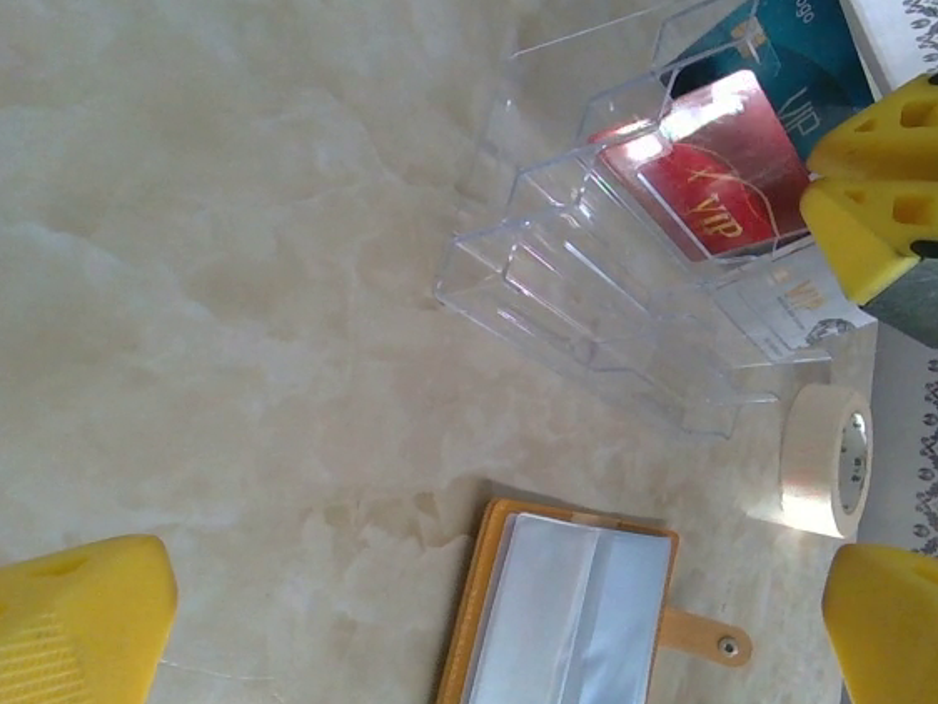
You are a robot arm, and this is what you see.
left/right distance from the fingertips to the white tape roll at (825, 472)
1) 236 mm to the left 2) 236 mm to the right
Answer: 2)
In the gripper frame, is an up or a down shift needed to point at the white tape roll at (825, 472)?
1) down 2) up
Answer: 1)
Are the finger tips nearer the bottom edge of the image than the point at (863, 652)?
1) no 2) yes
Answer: 1)
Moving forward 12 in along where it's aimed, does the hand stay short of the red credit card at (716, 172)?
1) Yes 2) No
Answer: 2)
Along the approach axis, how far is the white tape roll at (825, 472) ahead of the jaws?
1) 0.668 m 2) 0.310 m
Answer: 2)
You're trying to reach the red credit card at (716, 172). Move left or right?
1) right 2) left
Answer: 1)
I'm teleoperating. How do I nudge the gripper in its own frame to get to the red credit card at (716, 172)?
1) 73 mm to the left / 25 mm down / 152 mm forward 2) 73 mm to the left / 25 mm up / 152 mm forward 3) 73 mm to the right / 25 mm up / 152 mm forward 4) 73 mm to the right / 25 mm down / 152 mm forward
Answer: 3)
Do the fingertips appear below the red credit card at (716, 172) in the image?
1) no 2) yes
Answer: 2)
